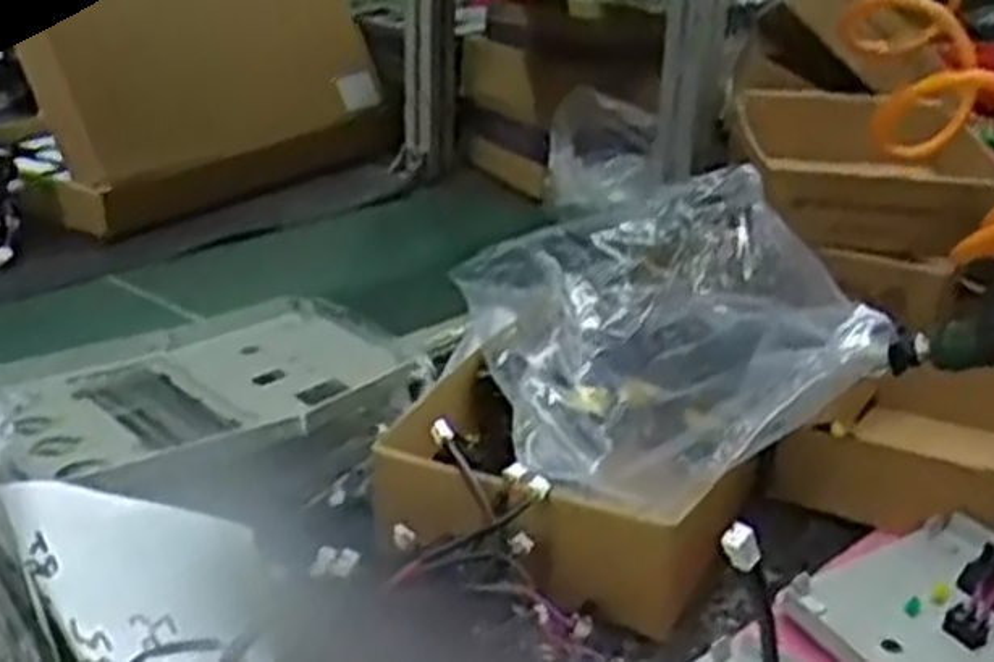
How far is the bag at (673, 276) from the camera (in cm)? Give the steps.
Opposite edges: (559, 105), (827, 406)
Physical size ~ 23.7 cm
Size in the image = sqrt((827 - 559)**2 + (406 - 105)**2) = 403 px
Focal length ~ 1220 px
Depth = focal length * physical size / size in the image = 1220 * 23.7 / 403 = 71.7 cm
